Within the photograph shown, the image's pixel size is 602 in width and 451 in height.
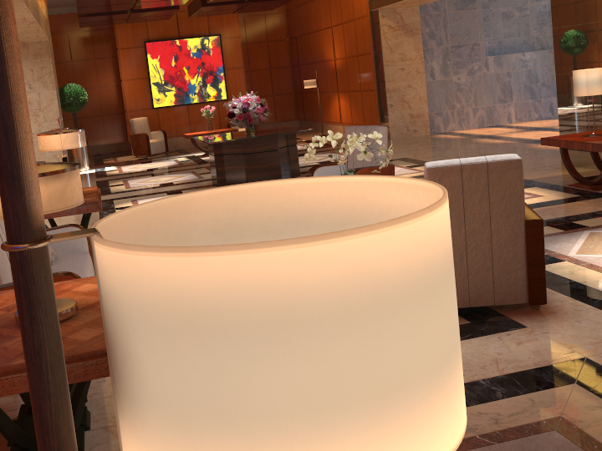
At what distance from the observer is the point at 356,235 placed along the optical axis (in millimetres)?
502

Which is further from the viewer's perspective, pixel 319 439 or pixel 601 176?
pixel 601 176

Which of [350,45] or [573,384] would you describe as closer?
[573,384]

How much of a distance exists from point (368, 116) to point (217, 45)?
193 inches

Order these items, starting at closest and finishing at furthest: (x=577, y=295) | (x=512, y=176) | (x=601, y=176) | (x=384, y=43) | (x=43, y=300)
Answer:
(x=43, y=300), (x=512, y=176), (x=577, y=295), (x=601, y=176), (x=384, y=43)

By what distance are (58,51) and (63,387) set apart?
826 inches

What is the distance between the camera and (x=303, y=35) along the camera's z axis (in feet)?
66.4

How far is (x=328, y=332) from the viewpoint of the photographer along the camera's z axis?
505mm

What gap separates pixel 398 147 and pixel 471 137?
5.03 feet

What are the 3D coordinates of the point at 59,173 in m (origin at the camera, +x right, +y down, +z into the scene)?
(-0.99, -0.21, 3.00)

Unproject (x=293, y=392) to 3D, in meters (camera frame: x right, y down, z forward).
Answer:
(-0.01, 0.11, 0.51)

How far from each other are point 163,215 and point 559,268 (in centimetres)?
505

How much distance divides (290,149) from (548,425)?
337 inches

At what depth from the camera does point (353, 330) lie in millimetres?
511

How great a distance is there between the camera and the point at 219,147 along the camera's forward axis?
439 inches

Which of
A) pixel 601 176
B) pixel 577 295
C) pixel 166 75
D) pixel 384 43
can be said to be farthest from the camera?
pixel 166 75

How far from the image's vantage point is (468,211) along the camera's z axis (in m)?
4.38

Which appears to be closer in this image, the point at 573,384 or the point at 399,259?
the point at 399,259

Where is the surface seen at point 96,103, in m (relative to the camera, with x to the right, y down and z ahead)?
(-5.77, -3.44, 20.42)

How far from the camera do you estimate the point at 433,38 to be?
15712 mm

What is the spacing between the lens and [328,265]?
497 millimetres

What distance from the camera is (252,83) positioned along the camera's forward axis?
21.6m

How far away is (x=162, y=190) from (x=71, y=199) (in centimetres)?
868
